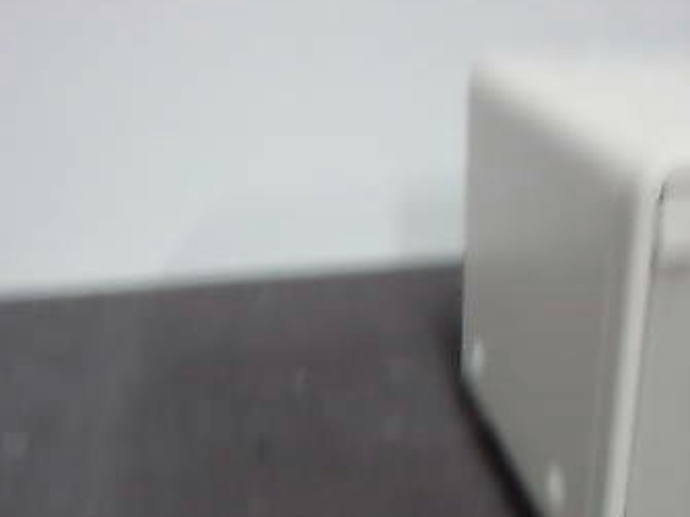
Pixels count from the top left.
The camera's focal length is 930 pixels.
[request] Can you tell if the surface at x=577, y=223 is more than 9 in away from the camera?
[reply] Yes
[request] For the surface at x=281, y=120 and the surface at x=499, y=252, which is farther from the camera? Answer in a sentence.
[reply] It would be the surface at x=281, y=120.
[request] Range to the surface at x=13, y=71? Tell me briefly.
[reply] 27.2 in.
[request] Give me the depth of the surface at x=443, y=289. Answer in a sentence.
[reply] The depth is 29.1 in.
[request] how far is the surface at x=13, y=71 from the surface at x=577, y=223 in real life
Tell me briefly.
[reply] Best guess: 19.5 in.
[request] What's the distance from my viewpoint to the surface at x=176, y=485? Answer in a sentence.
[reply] The camera is 19.5 in from the surface at x=176, y=485.
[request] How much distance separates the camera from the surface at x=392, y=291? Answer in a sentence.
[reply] That's 29.3 in.
